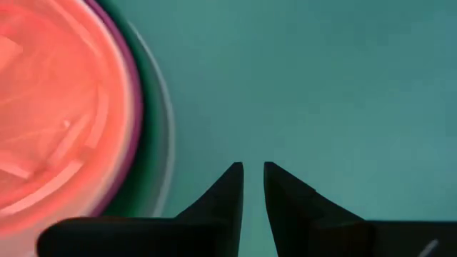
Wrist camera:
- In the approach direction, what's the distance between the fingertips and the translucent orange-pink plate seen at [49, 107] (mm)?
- 51 millimeters.
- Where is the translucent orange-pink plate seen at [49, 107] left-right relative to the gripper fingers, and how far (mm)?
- Left 130 millimeters.
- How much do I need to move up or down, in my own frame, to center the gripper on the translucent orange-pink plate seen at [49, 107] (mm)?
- Up 18 millimeters.
